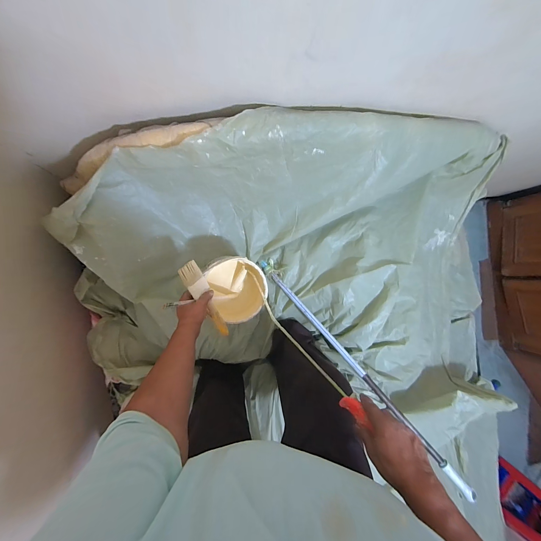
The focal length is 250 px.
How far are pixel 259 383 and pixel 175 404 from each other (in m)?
0.62

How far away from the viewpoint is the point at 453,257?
1132mm

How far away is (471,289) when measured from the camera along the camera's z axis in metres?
1.16

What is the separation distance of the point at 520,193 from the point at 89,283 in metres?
2.58

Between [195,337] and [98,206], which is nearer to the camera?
[195,337]

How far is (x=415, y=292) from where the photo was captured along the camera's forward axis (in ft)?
2.71

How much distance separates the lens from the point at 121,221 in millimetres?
645

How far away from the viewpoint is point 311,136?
595 millimetres

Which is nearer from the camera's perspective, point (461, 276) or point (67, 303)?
point (67, 303)

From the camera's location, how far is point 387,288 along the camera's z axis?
30.27 inches

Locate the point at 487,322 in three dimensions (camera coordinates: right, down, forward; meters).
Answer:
(1.711, 0.410, 1.972)

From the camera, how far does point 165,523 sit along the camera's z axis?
0.19 meters

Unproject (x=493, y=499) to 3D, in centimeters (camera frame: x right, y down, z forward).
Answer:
(103.9, 106.3, 116.3)

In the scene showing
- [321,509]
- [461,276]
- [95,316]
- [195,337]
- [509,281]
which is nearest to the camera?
[321,509]

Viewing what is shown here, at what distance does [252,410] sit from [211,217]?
70.3 cm

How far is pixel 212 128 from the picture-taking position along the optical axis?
0.54m

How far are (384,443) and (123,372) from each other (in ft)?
2.64

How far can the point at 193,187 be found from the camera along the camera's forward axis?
678mm

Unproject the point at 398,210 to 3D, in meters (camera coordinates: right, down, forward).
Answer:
(0.435, -0.202, 0.849)

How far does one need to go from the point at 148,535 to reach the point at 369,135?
0.77 m

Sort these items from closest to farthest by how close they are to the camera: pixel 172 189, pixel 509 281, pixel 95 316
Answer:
pixel 172 189
pixel 95 316
pixel 509 281

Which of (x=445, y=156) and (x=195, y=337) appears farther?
(x=445, y=156)

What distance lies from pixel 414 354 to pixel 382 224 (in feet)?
1.45
